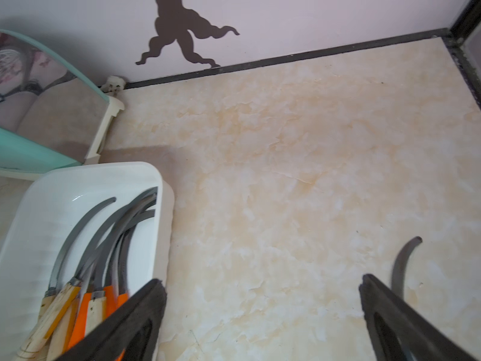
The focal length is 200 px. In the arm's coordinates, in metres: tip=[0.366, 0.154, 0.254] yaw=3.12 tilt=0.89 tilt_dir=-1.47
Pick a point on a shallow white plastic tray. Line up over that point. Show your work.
Shallow white plastic tray: pixel (68, 191)
Where the gripper would land: (286, 277)
Gap right in the picture ≈ -0.387 m
Gap up in the picture ≈ 0.127 m
Picture right, in the arm's axes = (cos(yaw), sin(yaw)) = (cos(3.12), sin(3.12)) = (-1.000, 0.022)
Picture up, in the arm's axes = (-sin(yaw), cos(yaw)) = (-0.022, -1.000)
Move = gap right · picture right + gap up · picture up = -0.387 · (-1.000, 0.022) + 0.127 · (-0.022, -1.000) = (0.384, -0.136) m
New position = tip + move = (0.366, 0.154) + (0.384, -0.136) = (0.750, 0.018) m
Length of the move = √(0.384² + (-0.136)²) = 0.407 m
Lined up to begin with (within 0.02 m)? 0.407 ≥ 0.02, so no
